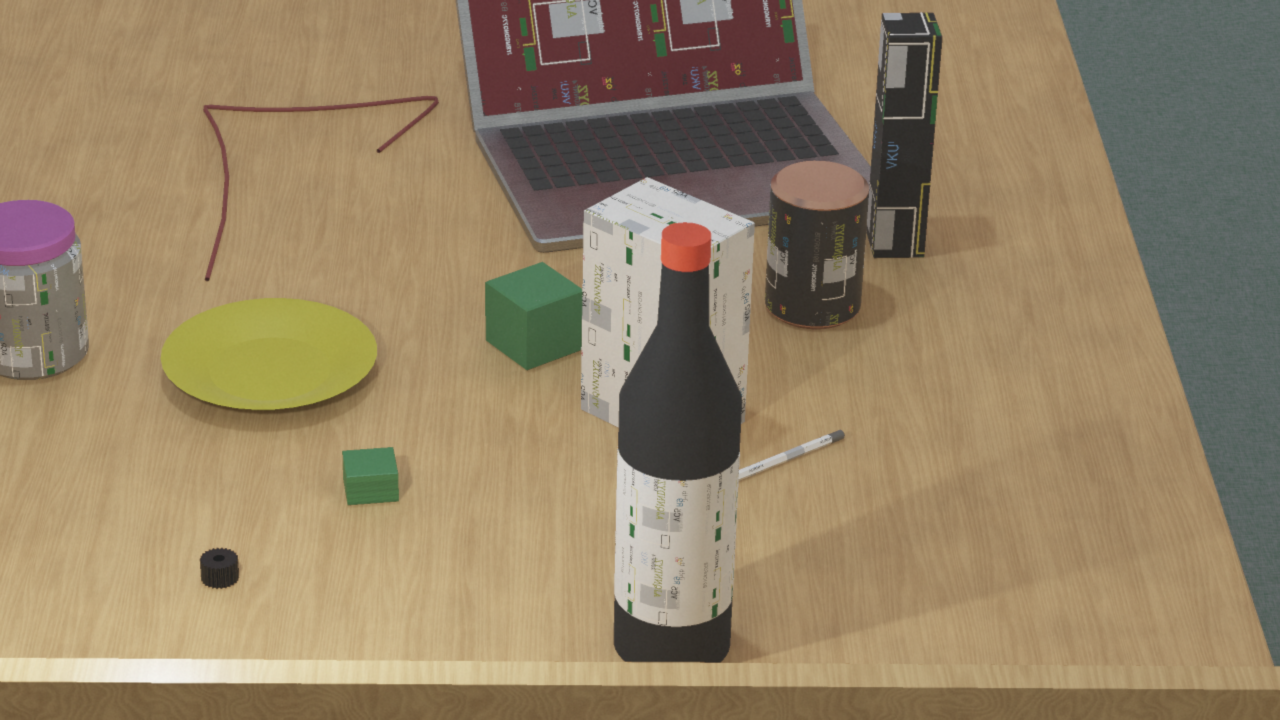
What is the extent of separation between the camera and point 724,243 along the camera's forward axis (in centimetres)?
207.7

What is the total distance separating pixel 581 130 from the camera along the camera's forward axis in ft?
8.352

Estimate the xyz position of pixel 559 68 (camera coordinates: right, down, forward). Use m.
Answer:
(-0.068, -0.247, 2.563)

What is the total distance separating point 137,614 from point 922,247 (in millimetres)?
741

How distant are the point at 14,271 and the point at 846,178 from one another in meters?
0.618

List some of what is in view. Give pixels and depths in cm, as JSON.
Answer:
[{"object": "block", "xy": [533, 315], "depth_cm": 221.4}, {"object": "laptop", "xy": [641, 103], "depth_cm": 258.1}]

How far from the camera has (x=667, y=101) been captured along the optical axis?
101.85 inches

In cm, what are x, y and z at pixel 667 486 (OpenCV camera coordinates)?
(1.7, 7.7, 184.8)

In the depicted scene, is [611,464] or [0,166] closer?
[611,464]

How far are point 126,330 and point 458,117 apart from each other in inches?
17.02

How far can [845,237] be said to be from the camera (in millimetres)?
2258

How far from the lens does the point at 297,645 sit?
6.373 ft

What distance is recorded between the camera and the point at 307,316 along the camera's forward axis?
227.0cm

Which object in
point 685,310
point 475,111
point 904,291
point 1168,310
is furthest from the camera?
point 1168,310

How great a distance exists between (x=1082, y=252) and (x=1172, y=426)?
0.848ft

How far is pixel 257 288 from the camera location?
2331 millimetres

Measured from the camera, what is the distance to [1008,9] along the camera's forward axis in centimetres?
280.3

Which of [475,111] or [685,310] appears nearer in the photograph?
[685,310]
